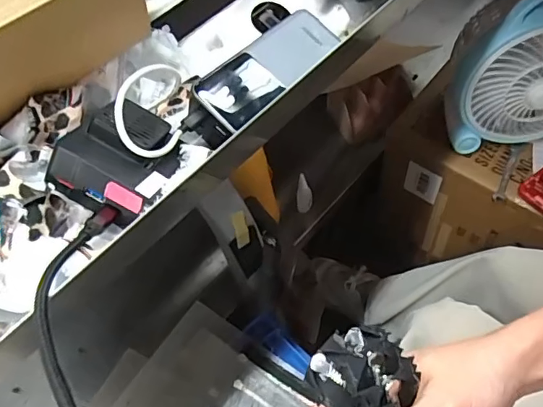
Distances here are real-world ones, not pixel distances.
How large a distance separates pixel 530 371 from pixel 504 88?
0.448 metres

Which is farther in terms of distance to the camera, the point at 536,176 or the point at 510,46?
the point at 536,176

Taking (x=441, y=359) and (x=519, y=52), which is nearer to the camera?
(x=441, y=359)

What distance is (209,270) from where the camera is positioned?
0.761 meters

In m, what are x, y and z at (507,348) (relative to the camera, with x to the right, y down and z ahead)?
(0.136, 0.084, 0.265)

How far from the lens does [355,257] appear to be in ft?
3.321

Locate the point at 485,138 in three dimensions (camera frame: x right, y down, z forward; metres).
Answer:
(0.317, -0.097, 0.687)

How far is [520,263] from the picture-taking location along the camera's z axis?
57.6 centimetres

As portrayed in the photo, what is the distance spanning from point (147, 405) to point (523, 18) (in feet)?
1.978

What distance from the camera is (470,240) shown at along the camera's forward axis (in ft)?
2.641

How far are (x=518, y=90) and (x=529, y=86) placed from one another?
0.047ft

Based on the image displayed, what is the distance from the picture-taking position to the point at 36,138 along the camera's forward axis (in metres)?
0.337

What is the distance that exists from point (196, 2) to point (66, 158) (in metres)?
0.205

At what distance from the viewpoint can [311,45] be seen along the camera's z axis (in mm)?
382

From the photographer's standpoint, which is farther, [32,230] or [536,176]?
[536,176]

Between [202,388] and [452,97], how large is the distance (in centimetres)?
49.0

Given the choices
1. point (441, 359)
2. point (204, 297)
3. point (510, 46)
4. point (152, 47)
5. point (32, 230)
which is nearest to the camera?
point (441, 359)

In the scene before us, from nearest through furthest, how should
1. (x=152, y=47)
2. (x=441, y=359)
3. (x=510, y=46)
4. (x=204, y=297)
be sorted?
(x=441, y=359), (x=152, y=47), (x=510, y=46), (x=204, y=297)

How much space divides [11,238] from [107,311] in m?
0.483

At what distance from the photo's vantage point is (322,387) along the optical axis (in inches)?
9.96

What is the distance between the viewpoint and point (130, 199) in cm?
30.2

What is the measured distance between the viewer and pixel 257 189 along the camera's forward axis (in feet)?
2.202

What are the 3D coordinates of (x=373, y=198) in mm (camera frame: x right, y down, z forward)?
(199, -10, 923)
